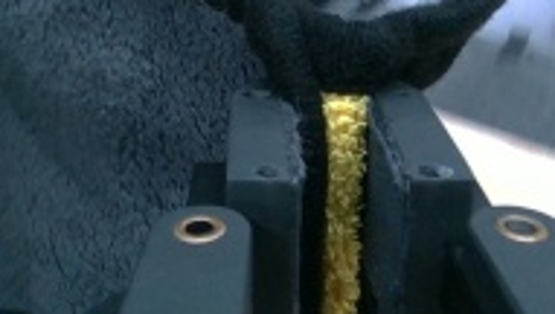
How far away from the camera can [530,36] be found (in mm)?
1480

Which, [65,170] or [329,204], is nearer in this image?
[329,204]

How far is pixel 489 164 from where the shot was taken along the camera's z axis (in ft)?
1.069

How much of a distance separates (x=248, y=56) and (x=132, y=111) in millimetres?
28

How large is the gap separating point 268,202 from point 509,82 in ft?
4.544

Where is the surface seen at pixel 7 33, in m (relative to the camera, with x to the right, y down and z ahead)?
(-0.056, -0.026, 0.128)

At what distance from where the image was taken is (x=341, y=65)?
96 mm

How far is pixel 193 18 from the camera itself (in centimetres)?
10.6

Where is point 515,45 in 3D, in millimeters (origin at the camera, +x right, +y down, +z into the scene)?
(555, -263, 1456)

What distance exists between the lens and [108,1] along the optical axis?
4.49 inches

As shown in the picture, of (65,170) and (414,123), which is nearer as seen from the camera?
(414,123)

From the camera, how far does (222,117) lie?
10.5cm

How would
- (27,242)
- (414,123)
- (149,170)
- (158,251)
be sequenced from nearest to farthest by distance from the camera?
(158,251) < (414,123) < (149,170) < (27,242)

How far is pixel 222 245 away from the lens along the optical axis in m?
0.067

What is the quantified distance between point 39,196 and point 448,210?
9.2 cm

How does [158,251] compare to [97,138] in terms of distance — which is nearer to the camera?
[158,251]

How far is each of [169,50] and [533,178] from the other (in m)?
0.256

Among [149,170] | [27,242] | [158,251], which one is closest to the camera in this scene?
[158,251]

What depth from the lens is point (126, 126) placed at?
0.385 ft

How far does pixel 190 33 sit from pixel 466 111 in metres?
1.256

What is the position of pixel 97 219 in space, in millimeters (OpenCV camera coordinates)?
(-36, 12, 127)

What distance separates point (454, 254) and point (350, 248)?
0.021 metres

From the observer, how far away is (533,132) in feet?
4.063
